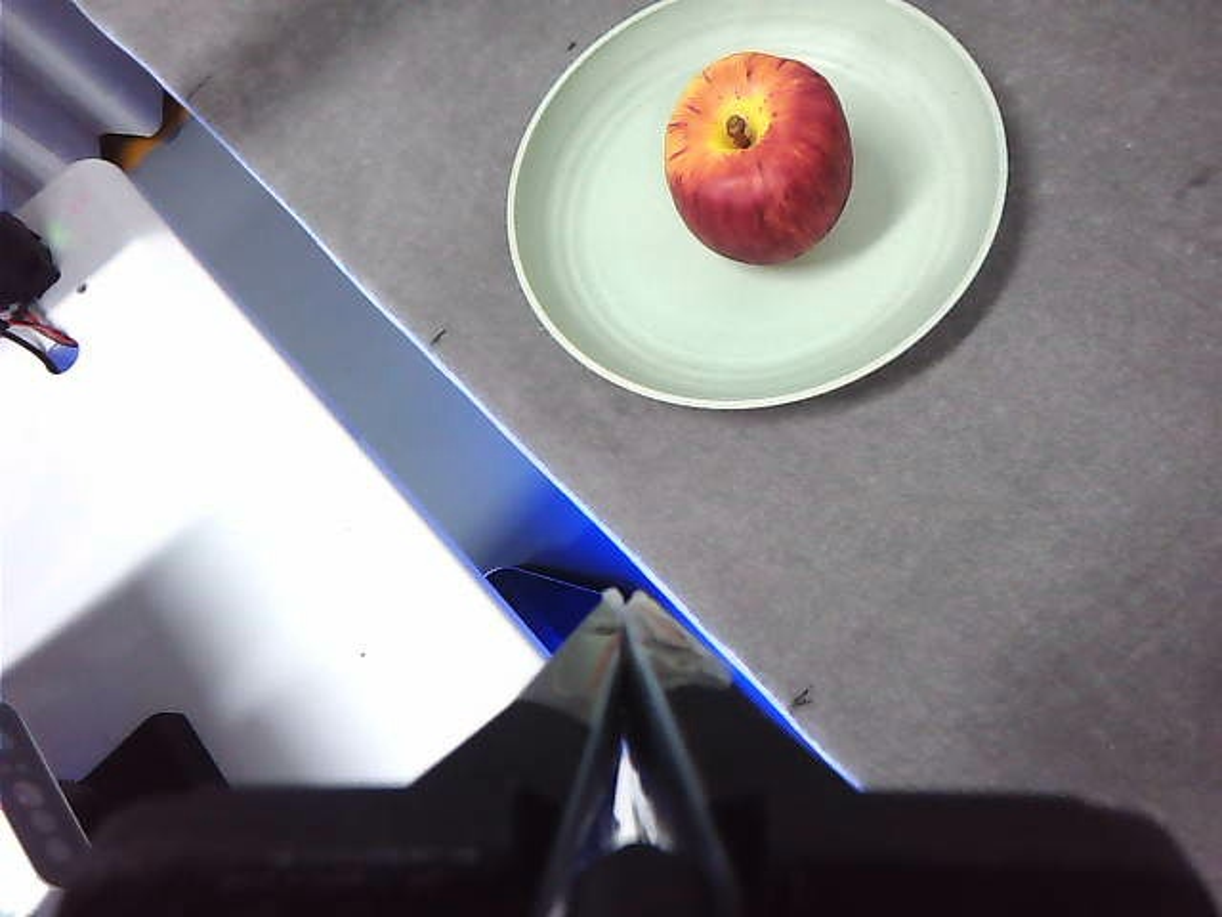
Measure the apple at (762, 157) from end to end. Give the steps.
Real size ≈ 6.8 cm
Edge pixels: (665, 157), (852, 157)
Apparent size = 852 - 665 = 187 px
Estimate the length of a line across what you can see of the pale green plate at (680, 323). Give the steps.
Real size ≈ 19.9 cm
Edge pixels: (508, 204), (1001, 204)
Apparent size = 1001 - 508 = 493 px
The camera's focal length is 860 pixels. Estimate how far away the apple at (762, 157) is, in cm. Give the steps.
Depth = focal length × real size / apparent size = 860 × 6.8 / 187 = 31.3 cm
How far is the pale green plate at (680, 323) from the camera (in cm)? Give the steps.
Depth = focal length × real size / apparent size = 860 × 19.9 / 493 = 34.7 cm
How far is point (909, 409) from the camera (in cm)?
33.2
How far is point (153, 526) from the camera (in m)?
0.41
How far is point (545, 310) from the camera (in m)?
0.36
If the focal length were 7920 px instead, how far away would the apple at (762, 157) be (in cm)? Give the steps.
Depth = focal length × real size / apparent size = 7920 × 6.8 / 187 = 288.0 cm
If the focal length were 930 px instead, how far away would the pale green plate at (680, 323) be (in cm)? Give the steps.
Depth = focal length × real size / apparent size = 930 × 19.9 / 493 = 37.5 cm
